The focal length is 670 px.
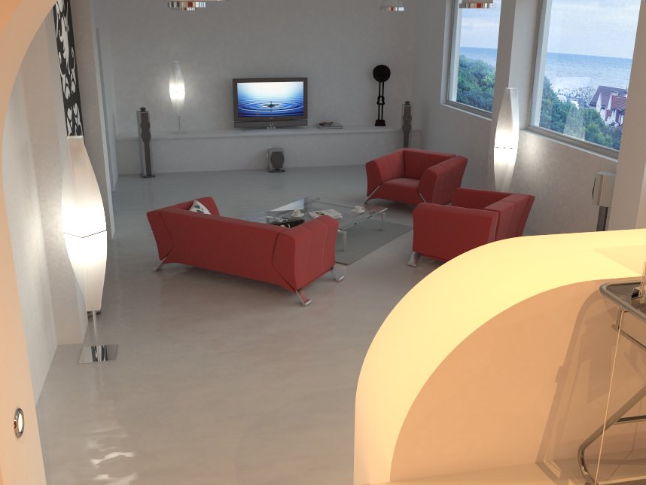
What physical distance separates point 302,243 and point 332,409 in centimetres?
194

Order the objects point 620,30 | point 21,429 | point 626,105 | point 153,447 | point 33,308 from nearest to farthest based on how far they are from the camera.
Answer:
point 21,429 < point 153,447 < point 33,308 < point 626,105 < point 620,30

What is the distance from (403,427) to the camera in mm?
2392

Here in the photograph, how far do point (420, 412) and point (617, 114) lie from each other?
5.75 m

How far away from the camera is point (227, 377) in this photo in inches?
201

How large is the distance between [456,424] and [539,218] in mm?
6528

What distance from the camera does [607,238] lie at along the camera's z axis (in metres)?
2.81

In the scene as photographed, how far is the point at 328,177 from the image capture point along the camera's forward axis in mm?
11453

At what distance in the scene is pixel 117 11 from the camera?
11312 millimetres

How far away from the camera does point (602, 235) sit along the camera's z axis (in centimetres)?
284

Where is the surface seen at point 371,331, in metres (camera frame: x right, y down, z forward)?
(0.42, 0.78, 5.86)

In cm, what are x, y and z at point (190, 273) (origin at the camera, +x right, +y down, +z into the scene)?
(-142, 33, 716)

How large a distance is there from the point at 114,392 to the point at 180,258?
2.27m

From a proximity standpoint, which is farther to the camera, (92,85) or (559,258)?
(92,85)

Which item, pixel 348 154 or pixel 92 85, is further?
pixel 348 154

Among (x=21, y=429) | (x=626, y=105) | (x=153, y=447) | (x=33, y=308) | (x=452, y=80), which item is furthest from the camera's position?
(x=452, y=80)

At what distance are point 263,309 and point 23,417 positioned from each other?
12.9ft

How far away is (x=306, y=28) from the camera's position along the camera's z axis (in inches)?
475

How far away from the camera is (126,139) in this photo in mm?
11390

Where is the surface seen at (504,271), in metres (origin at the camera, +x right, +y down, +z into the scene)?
(0.69, 0.11, 2.55)

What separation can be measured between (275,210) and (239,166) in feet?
12.5

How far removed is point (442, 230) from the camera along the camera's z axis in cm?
714

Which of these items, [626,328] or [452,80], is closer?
[626,328]
